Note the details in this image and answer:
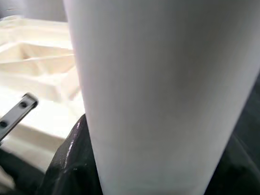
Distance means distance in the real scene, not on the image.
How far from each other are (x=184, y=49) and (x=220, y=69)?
1.1 cm

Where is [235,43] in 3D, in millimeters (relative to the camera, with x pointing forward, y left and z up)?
(43, -24, 12)

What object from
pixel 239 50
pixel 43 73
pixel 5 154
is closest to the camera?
pixel 239 50

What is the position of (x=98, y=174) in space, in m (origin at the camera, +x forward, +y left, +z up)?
(0.061, 0.010, -0.025)

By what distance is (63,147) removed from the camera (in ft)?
0.204

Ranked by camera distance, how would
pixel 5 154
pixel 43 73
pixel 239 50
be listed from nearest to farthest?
pixel 239 50, pixel 5 154, pixel 43 73

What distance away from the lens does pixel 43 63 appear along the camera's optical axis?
0.305 metres

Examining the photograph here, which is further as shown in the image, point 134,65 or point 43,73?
point 43,73

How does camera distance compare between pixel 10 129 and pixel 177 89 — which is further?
pixel 10 129

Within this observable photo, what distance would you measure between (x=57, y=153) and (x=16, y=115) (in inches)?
4.85

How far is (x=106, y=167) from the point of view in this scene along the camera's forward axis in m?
0.057

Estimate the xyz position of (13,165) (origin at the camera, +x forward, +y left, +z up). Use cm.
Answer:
(14.5, 8.9, -5.2)

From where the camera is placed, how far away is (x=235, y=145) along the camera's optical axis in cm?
6.1

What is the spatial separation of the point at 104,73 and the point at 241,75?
0.116 ft

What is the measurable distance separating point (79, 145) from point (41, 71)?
274 millimetres

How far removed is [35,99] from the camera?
179 mm

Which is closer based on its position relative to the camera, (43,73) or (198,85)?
(198,85)

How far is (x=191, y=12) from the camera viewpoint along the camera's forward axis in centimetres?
3.8

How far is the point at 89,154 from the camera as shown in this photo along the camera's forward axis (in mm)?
60

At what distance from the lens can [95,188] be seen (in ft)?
0.199

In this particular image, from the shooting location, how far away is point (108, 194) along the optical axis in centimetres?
6.2
